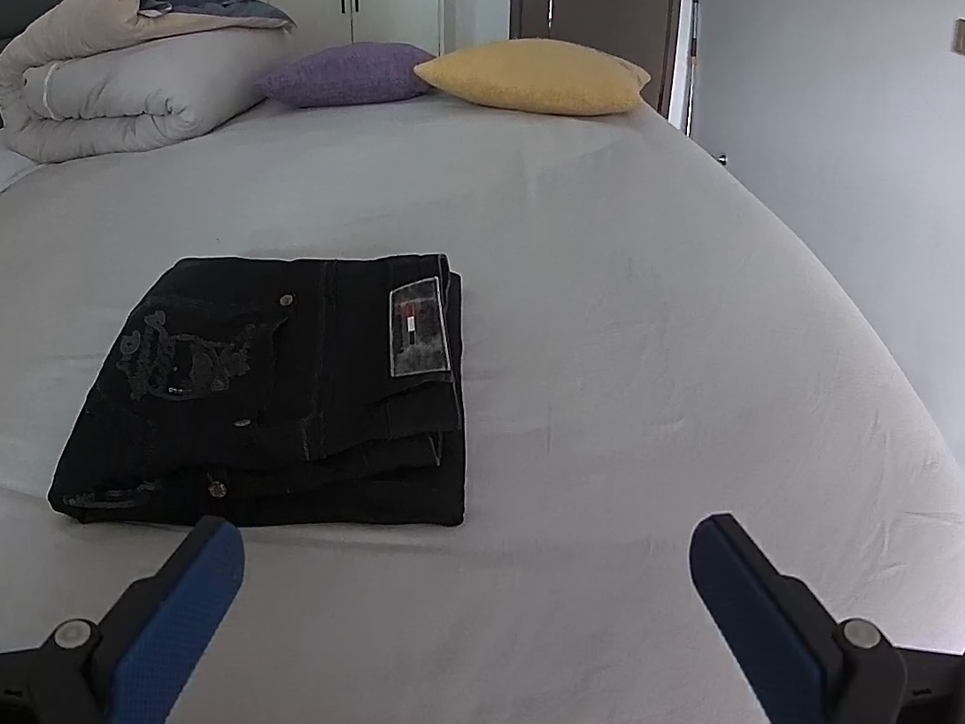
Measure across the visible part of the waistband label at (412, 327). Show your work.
True span ≈ 3.7 cm
Endpoints: (388, 331), (444, 324)
Apparent span = sqrt((444 - 388)^2 + (331 - 324)^2) = 56 px
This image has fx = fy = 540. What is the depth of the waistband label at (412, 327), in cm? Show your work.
Distance from the camera = focal length * true span / apparent span = 540 * 3.7 / 56 = 35.7 cm
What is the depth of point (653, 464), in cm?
30.3
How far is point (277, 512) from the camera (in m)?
0.272
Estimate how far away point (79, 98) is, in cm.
81.3
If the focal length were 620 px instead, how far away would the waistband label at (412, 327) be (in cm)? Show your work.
Distance from the camera = focal length * true span / apparent span = 620 * 3.7 / 56 = 41.0 cm
